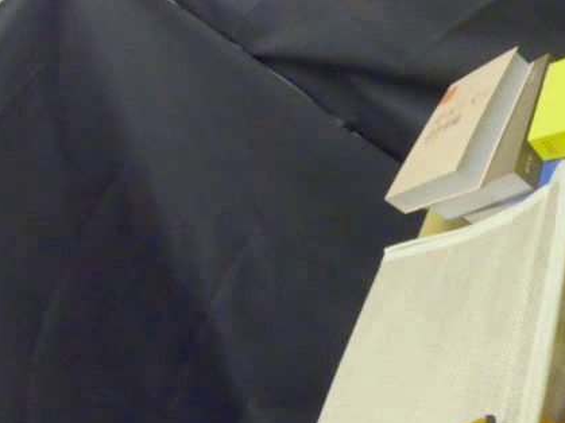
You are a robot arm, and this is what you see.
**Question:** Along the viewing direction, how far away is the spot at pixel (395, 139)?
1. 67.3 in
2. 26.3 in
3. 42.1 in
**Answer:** 3

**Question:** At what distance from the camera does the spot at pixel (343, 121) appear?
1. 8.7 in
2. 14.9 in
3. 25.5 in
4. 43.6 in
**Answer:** 4

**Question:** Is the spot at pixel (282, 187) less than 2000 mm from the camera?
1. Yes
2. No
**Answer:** 1

